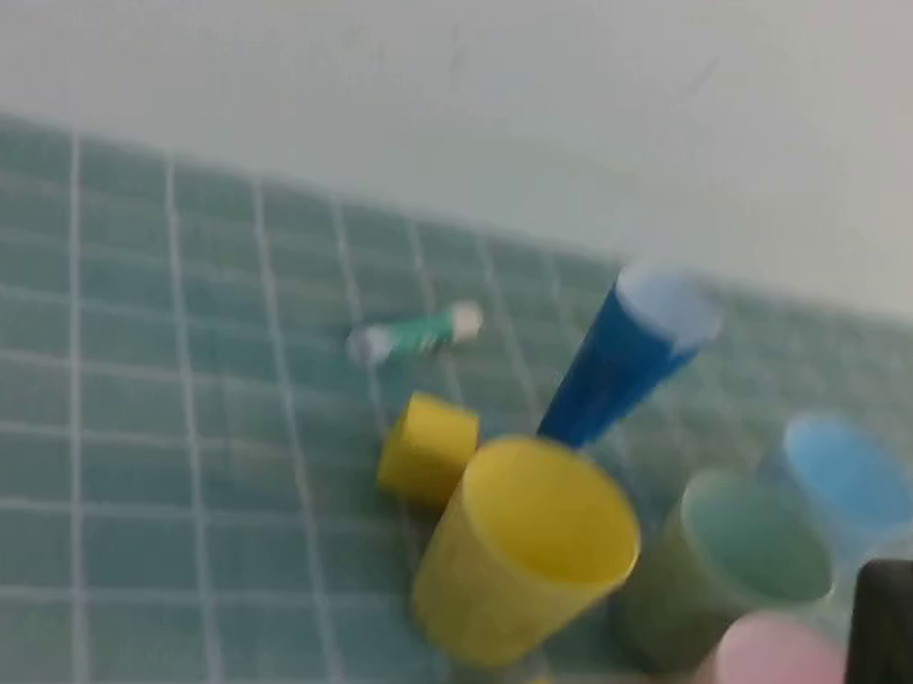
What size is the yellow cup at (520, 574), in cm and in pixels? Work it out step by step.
Physical size: about 9.6 cm
Edges: (476, 664), (580, 457)
Size in the image = sqrt((580 - 476)^2 + (664 - 457)^2) = 232 px
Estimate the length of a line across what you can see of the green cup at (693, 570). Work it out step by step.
Physical size: about 9.5 cm
Edges: (617, 611), (802, 514)
Size in the image = sqrt((802 - 617)^2 + (611 - 514)^2) = 209 px
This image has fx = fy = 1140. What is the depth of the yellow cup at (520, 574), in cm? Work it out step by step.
Distance from the camera = focal length * physical size / size in the image = 1140 * 9.6 / 232 = 47.2 cm
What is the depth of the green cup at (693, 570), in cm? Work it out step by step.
Distance from the camera = focal length * physical size / size in the image = 1140 * 9.5 / 209 = 51.8 cm
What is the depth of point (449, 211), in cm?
70.5
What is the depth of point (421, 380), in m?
0.589
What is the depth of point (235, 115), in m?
0.618
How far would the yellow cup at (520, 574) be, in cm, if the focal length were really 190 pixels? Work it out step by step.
Distance from the camera = focal length * physical size / size in the image = 190 * 9.6 / 232 = 7.9 cm
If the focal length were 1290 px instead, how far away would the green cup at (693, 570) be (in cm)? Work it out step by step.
Distance from the camera = focal length * physical size / size in the image = 1290 * 9.5 / 209 = 58.6 cm
